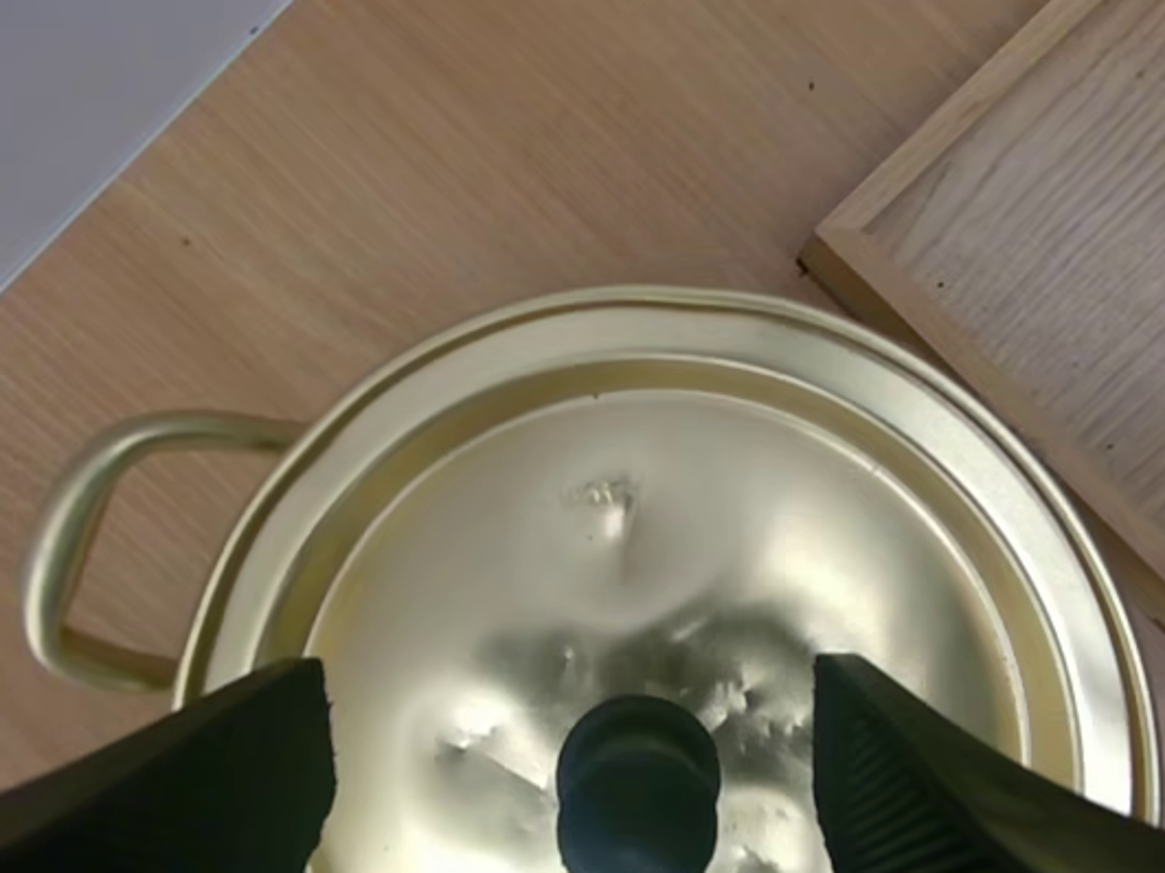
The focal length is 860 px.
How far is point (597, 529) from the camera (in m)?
0.154
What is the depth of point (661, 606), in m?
0.151
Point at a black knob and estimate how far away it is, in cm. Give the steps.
Position in the image: (637, 801)
Opposite edges: (556, 801), (718, 801)
Size in the image = 718 - 556 = 162 px
True size ≈ 2.4 cm
Distance = focal length · true size / size in the image = 860 · 2.4 / 162 = 12.7 cm
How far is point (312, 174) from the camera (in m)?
0.232
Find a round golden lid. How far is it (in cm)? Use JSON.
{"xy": [690, 549], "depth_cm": 15.2}
